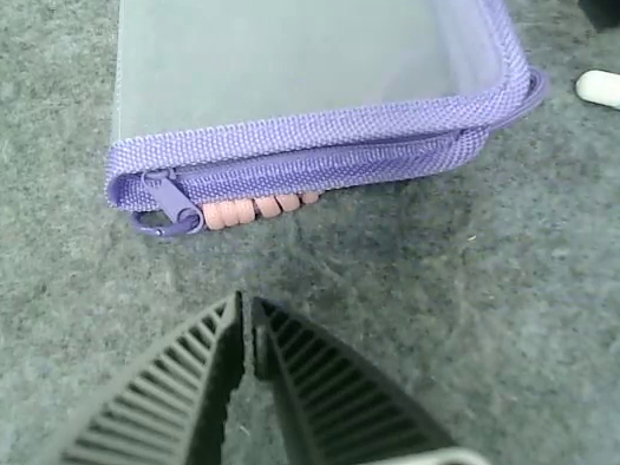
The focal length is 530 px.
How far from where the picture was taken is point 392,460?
78mm

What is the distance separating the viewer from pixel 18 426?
15.0 cm

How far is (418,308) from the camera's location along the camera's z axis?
0.170m

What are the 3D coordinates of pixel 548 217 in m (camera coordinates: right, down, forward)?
(0.081, -0.005, 0.186)

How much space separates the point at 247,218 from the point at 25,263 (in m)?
0.072

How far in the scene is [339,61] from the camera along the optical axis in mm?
206

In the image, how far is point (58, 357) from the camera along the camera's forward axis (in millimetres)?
158

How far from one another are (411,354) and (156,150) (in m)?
0.096

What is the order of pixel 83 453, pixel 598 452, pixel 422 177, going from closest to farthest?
pixel 83 453 < pixel 598 452 < pixel 422 177

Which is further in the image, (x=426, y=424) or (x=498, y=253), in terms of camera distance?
(x=498, y=253)

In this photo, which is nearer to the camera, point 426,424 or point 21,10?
point 426,424

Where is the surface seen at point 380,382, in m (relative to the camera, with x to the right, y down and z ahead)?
(0.013, 0.027, 0.098)

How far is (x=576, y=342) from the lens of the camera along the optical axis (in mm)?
170

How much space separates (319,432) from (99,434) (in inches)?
1.35

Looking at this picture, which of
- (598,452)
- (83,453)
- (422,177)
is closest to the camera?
(83,453)

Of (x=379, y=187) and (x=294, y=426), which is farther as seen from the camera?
(x=379, y=187)

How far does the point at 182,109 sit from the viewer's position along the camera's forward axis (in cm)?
19.3

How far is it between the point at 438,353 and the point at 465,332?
0.44 inches

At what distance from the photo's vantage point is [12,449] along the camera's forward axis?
0.148 m

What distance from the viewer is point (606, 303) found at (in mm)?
176

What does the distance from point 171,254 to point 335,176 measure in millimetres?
59

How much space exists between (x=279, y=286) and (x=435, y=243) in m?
0.054

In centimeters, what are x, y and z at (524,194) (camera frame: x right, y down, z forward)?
(7.4, -1.3, 18.9)
